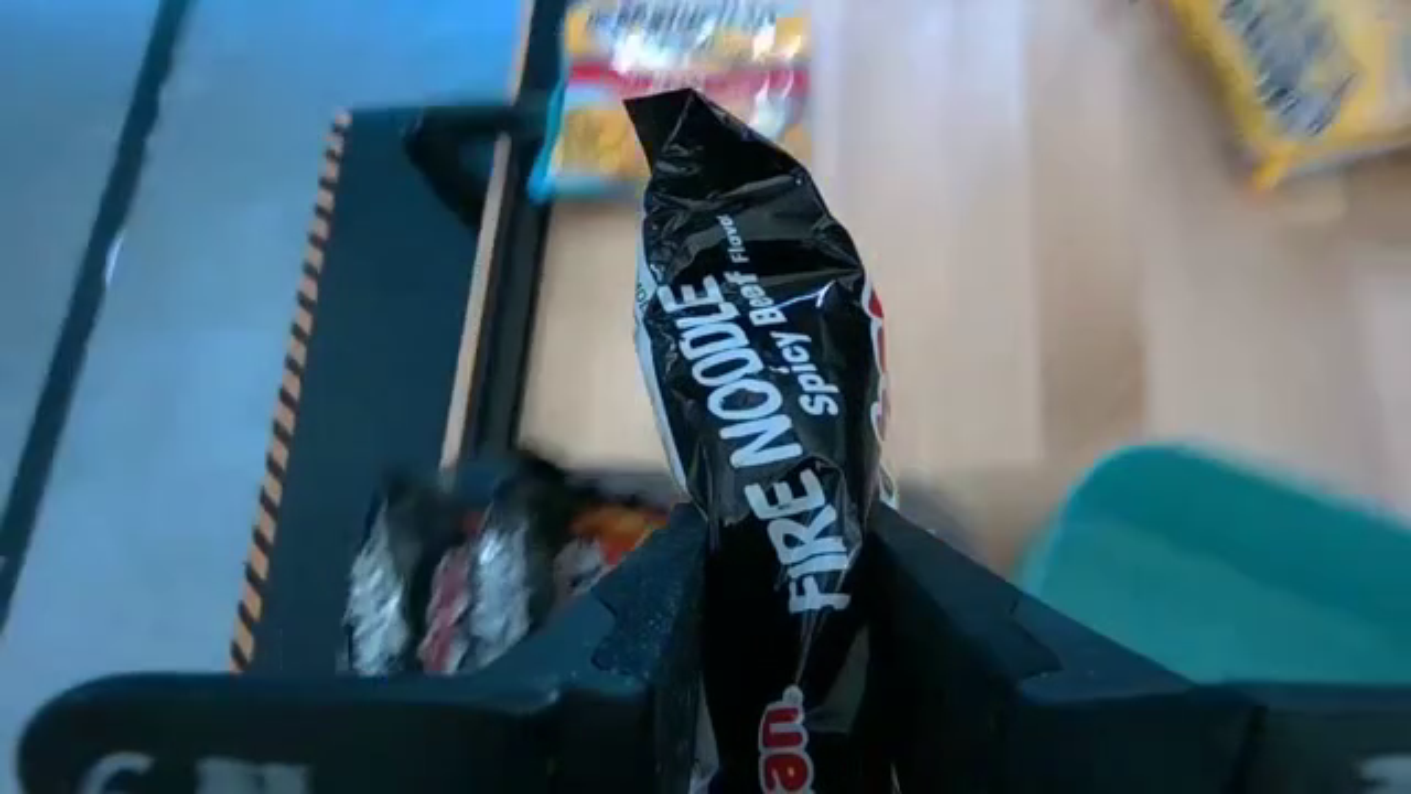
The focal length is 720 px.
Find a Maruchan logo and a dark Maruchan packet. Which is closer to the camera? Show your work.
Maruchan logo: at (785, 764), depth ~ 8.6 cm
Dark Maruchan packet: at (757, 298), depth ~ 11.1 cm
Compare the depths: 8.6 < 11.1
Closer: Maruchan logo
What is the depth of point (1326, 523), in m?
0.25
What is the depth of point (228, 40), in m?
1.59
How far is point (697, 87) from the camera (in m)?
0.34
